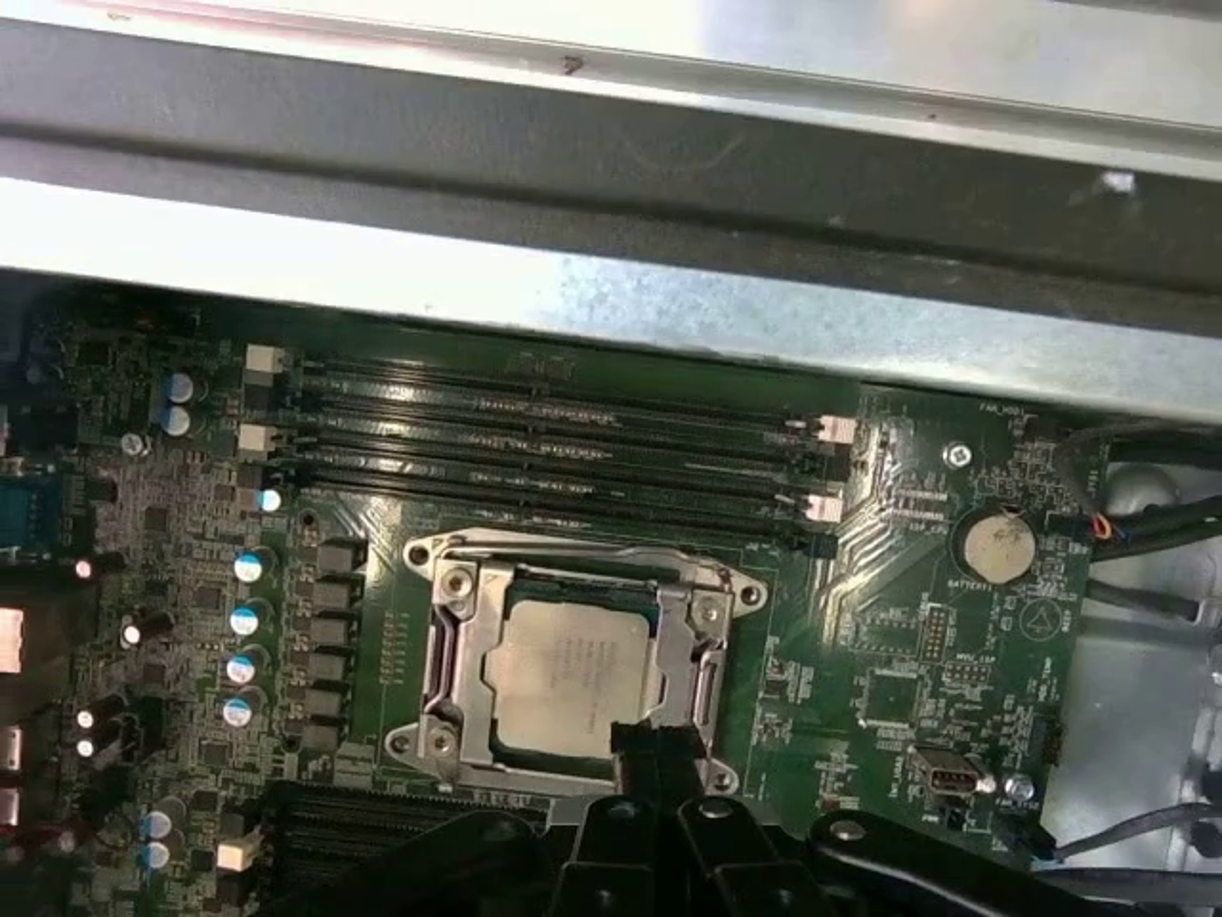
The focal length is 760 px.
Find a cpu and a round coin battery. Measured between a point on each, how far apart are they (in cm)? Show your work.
Cpu: at (573, 671), depth ≈ 21.1 cm
Round coin battery: at (995, 549), depth ≈ 21.0 cm
Difference in the image plane ≈ 12.3 cm
Depth difference = 21.1 - 21.0 = 0.1 cm
Distance = √(difference in the image plane² + depth difference²) = √(12.3² + 0.1²) = 12.3 cm
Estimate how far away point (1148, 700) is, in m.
0.236
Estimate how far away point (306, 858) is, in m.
0.219
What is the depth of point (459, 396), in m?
0.210
